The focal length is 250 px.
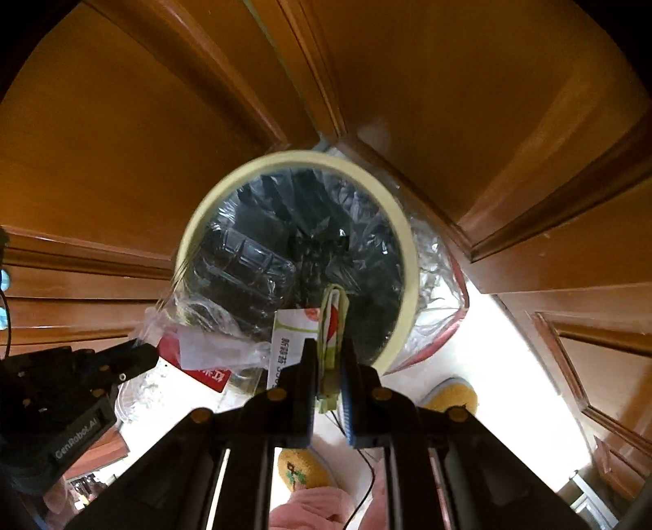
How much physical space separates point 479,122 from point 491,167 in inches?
1.35

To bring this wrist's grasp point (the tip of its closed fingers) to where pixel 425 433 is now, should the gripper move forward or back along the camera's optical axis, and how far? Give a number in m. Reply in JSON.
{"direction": "back", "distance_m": 0.069}

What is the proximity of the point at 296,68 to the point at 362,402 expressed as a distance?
0.30 m

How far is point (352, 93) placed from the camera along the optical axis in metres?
0.19

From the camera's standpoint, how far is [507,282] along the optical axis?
212 millimetres

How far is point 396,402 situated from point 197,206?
342 mm

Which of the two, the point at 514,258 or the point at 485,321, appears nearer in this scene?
the point at 514,258

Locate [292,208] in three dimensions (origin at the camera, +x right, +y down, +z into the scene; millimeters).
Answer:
(-36, -74, 253)

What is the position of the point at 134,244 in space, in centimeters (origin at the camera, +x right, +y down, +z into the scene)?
(-25.7, -4.7, 25.8)

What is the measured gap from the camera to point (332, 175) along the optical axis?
0.20 m

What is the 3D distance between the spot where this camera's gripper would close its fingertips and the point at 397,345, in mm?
82

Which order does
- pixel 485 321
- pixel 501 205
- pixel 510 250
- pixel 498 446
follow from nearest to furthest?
pixel 498 446 → pixel 501 205 → pixel 510 250 → pixel 485 321

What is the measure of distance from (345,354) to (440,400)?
388 mm

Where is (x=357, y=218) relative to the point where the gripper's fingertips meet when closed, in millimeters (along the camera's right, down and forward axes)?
(28, -93, 97)

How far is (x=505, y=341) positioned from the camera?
0.36 meters

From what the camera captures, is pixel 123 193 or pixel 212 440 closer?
pixel 212 440

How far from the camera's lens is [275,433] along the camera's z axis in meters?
0.06

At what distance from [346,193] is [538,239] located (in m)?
0.16

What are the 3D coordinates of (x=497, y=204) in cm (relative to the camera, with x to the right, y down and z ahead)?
(12.6, -5.6, 14.8)

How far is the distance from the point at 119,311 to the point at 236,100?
355 millimetres

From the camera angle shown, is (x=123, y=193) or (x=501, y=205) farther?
(x=123, y=193)

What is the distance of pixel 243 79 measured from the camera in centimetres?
19.3

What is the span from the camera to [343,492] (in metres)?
0.37

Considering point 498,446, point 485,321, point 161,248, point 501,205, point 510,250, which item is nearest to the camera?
point 498,446

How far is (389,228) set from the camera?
0.20 m

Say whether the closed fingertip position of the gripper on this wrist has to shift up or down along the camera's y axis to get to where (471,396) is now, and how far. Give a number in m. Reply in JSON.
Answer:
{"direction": "down", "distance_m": 0.179}

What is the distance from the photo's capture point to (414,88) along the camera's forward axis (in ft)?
0.40
